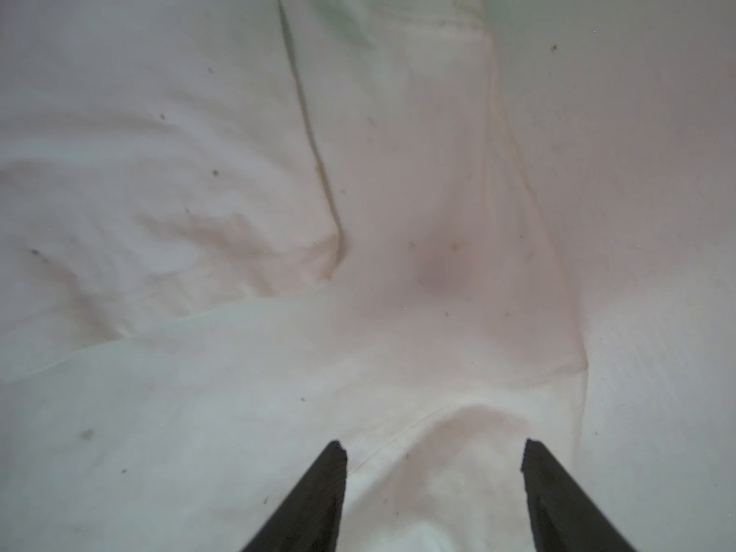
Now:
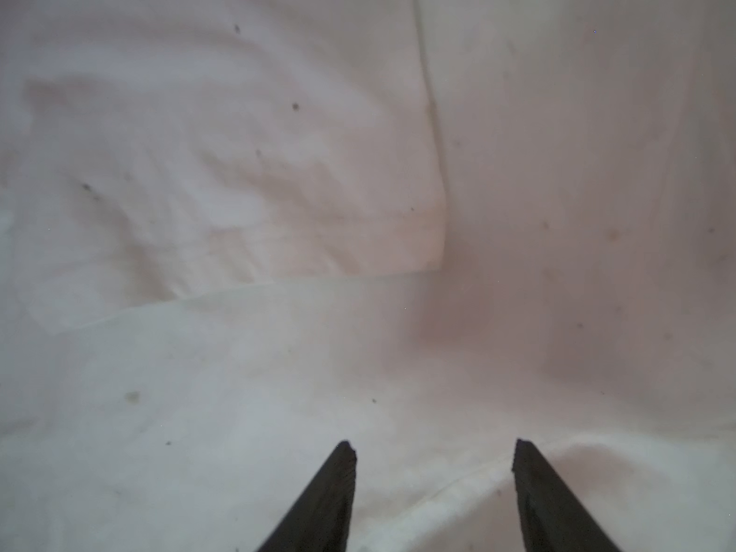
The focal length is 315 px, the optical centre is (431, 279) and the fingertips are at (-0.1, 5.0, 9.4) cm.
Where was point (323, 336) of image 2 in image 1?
[251, 351]
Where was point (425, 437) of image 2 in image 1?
[346, 421]
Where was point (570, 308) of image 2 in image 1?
[437, 302]
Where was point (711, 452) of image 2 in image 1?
[545, 393]
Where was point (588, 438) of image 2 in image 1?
[468, 400]
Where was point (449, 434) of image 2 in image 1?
[365, 415]
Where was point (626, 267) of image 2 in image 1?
[470, 268]
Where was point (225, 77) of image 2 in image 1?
[155, 154]
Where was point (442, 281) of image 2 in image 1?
[340, 294]
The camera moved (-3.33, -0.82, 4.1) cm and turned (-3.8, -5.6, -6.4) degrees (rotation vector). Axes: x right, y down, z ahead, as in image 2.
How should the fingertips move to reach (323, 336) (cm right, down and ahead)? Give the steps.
Match in image 1: (251, 351)
Lens distortion: small
Without the rotation = (251, 351) rotated by (3.8, 5.6, 6.4) degrees = (286, 309)
Disparity in x = 286 - 323 = -37 px
Pixels from centre = 286 - 431 = -145 px
Depth = (focal length × move right - pixels from centre × move ahead) / disparity = (315 × (-3.33) - (-145) × 4.1) / (-37) = (-1048.95 - (-594.5)) / (-37) = -454.45 / (-37) = 12.3 cm
Right of the camera = (x - centre x) × depth / focal length = (323 - 431) × 12.3 / 315 = -4.2 cm
Down from the camera = (y - centre y) × depth / focal length = (336 - 279) × 12.3 / 315 = 2.2 cm
From the fingertips = (right, down, depth) - fingertips = (-4.2, 2.2, 12.3) - (-0.1, 5.0, 9.4) = (-4.1, -2.8, 2.9) cm
Between the fingers? no
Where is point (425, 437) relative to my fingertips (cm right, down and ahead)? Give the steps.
Match in image 1: (346, 421)
Lens distortion: small
Without the rotation = (346, 421) rotated by (3.8, 5.6, 6.4) degrees = (367, 386)
Disparity in x = 367 - 425 = -58 px
Pixels from centre = 367 - 431 = -64 px
Depth = (focal length × move right - pixels from centre × move ahead) / disparity = (315 × (-3.33) - (-64) × 4.1) / (-58) = (-1048.95 - (-262.4)) / (-58) = -786.55 / (-58) = 13.6 cm
Right of the camera ≈ -0.2 cm
Down from the camera ≈ 6.4 cm
From the fingertips = (right, down, depth) - fingertips = (-0.2, 6.4, 13.6) - (-0.1, 5.0, 9.4) = (-0.1, 1.4, 4.2) cm
Between the fingers? no
